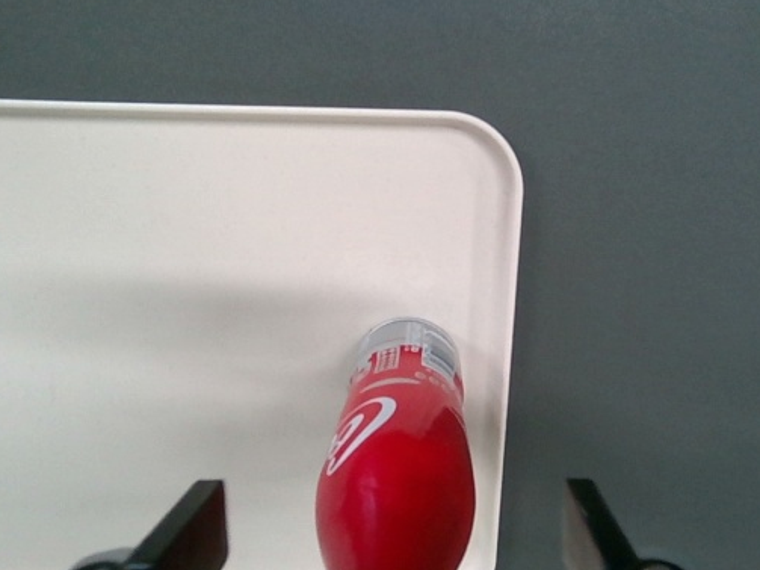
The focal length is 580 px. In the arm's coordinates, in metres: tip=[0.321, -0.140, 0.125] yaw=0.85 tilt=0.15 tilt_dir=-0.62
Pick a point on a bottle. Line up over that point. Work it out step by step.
Bottle: pixel (395, 472)
Going straight down, the gripper lands at: (388, 491)
Offset right in the image: about 0.002 m
Offset up in the image: about 0.008 m
Image right, in the arm's axes = (cos(yaw), sin(yaw)) = (cos(0.85), sin(0.85)) = (0.660, 0.751)
Image up, in the arm's axes = (-sin(yaw), cos(yaw)) = (-0.751, 0.660)
Move = offset right * image right + offset up * image up = 0.002 * (0.660, 0.751) + 0.008 * (-0.751, 0.660) = (-0.005, 0.007) m
New position = tip + move = (0.321, -0.140) + (-0.005, 0.007) = (0.316, -0.133) m
Distance to move = sqrt((-0.005)^2 + 0.007^2) = 0.009 m
Lined up before moving (within 0.02 m)? 0.009 < 0.02, so yes
